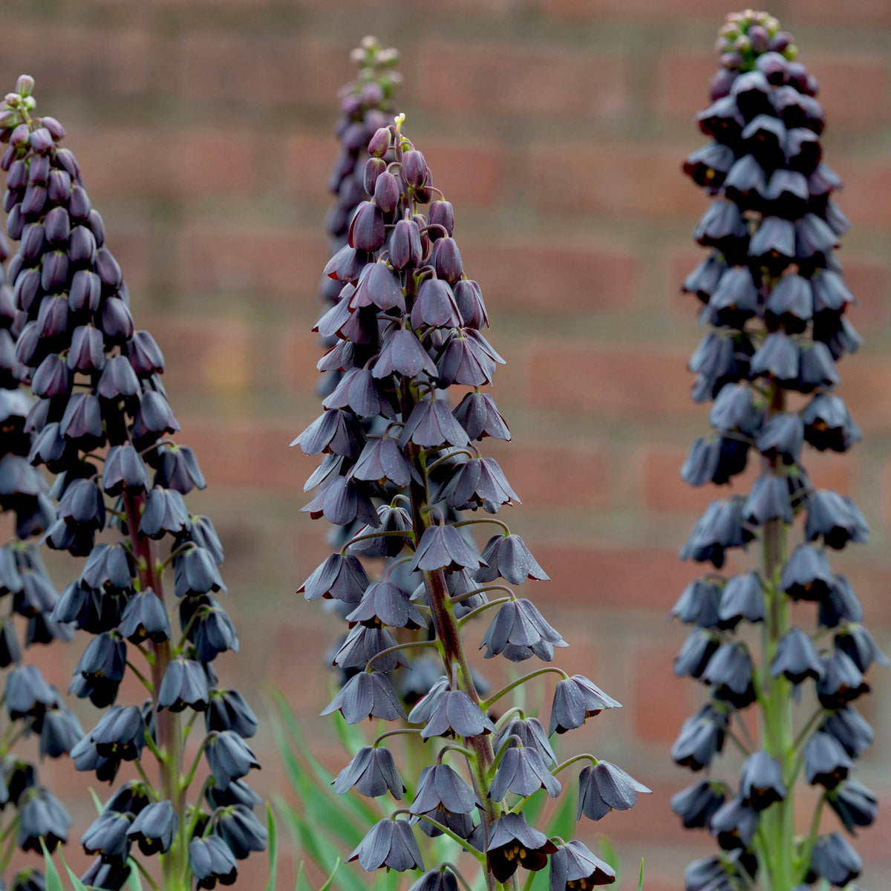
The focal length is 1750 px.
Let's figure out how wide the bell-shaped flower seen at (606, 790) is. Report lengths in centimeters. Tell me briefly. My estimate is 2.5 cm.
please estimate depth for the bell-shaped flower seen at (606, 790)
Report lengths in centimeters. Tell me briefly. About 67.0 cm.
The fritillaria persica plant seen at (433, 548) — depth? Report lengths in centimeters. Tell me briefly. About 63.7 cm.
